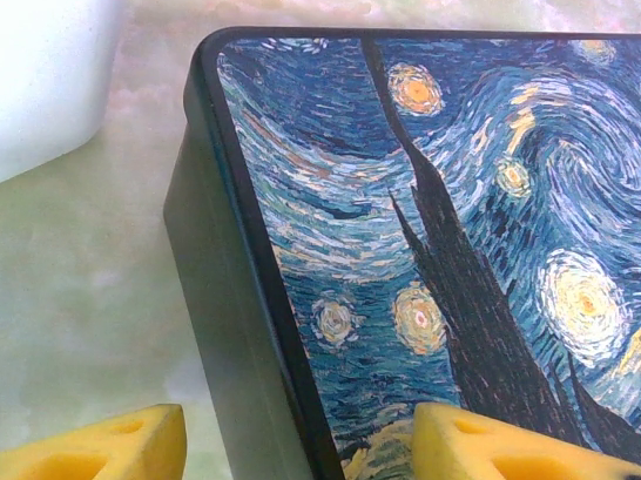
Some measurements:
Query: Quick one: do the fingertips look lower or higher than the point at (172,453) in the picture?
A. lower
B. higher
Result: B
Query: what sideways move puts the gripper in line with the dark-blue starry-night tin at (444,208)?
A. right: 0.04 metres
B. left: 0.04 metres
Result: A
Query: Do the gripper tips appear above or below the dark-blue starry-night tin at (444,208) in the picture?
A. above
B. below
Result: B
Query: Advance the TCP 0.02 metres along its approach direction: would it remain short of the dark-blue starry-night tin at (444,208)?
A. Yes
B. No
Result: A
